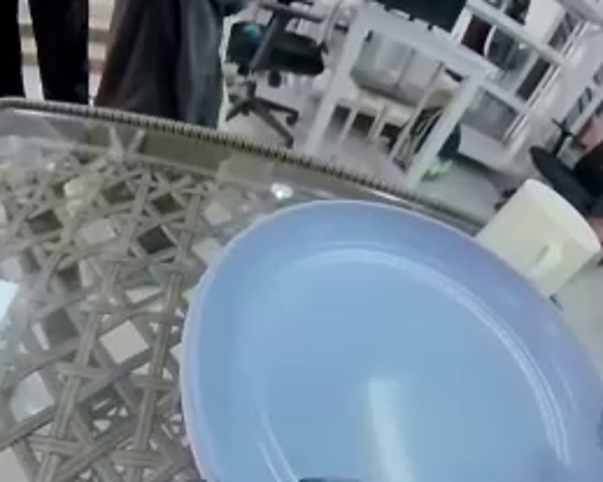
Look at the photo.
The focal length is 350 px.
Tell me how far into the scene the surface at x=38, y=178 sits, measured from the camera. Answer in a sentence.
The distance from the camera to the surface at x=38, y=178 is 22.6 cm.
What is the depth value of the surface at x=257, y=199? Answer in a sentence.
The surface at x=257, y=199 has a depth from the camera of 29.3 cm.
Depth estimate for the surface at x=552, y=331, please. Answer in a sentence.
The range from the camera to the surface at x=552, y=331 is 19.9 cm.
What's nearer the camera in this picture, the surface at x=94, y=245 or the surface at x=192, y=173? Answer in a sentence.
In the comparison between the surface at x=94, y=245 and the surface at x=192, y=173, the closer to the camera is the surface at x=94, y=245.
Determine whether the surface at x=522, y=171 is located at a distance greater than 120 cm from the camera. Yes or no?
Yes.
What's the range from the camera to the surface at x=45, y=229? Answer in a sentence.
Looking through the camera, the surface at x=45, y=229 is about 19.9 cm away.
